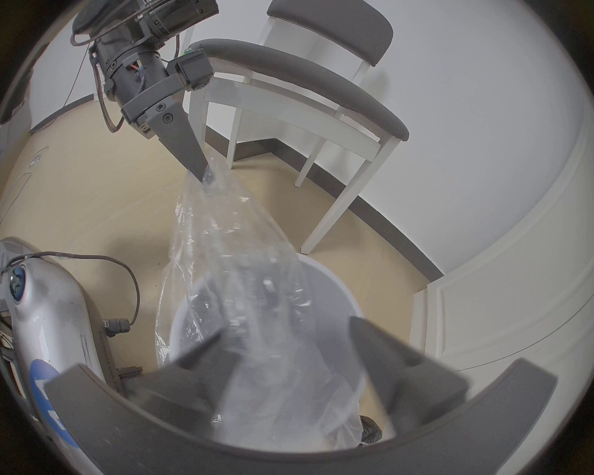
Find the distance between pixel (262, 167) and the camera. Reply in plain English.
Seen from the camera, pixel (262, 167) lies at a depth of 74.7 cm.
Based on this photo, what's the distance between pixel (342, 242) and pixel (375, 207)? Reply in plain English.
The Euclidean distance from pixel (342, 242) to pixel (375, 207) measures 28.3 cm.
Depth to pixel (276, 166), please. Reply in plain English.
Pixel (276, 166) lies at roughly 79.7 cm from the camera.
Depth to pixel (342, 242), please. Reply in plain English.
The camera sees pixel (342, 242) at a depth of 64.7 cm.
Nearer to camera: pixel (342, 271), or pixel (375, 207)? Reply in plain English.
Of pixel (342, 271) and pixel (375, 207), nearest the camera position is pixel (342, 271).
